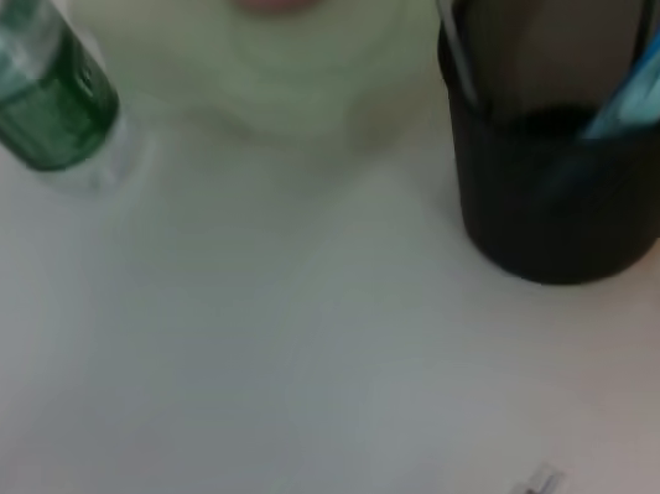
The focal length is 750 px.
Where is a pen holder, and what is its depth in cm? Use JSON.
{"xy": [562, 207], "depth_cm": 24.9}
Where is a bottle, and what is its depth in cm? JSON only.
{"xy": [6, 58], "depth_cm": 31.1}
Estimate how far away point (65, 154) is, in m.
0.36
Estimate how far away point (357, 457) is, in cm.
29.2
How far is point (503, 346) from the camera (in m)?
0.29
